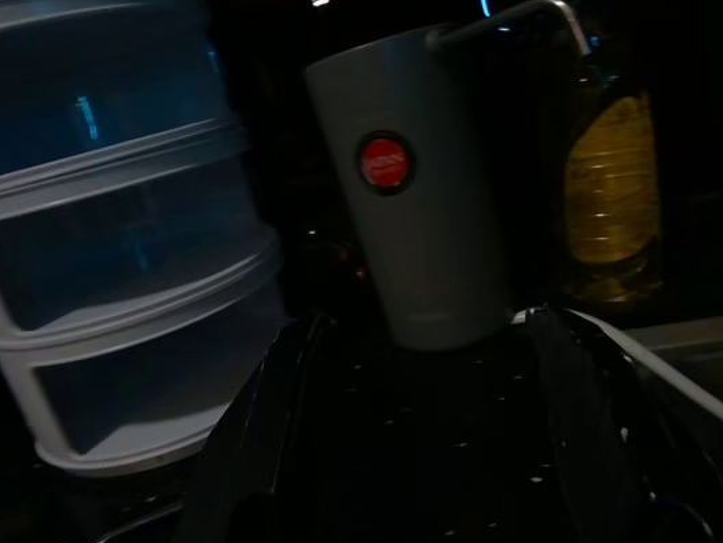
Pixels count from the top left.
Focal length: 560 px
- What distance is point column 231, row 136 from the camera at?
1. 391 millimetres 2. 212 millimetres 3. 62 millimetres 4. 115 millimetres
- 1
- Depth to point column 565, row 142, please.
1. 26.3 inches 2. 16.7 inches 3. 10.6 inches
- 2
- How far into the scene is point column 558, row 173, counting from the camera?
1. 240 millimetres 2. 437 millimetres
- 2
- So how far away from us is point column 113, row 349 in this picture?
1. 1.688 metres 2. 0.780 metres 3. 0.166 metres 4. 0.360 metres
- 4
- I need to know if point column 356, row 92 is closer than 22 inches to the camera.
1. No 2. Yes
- 2
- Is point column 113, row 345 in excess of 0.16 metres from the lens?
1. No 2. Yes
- 2
